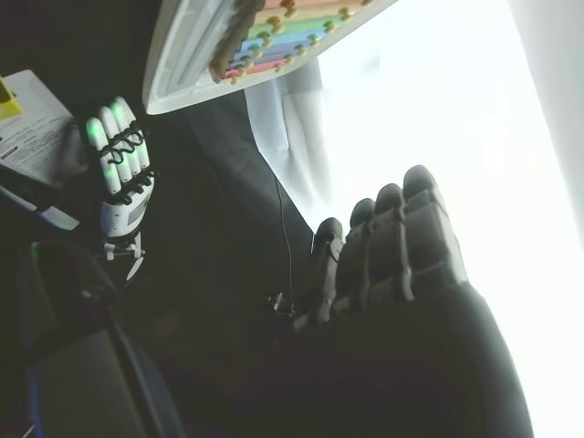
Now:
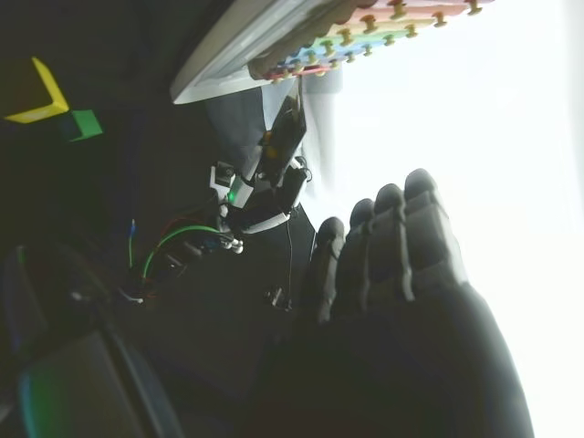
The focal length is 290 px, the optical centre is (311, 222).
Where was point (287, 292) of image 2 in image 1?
[289, 296]
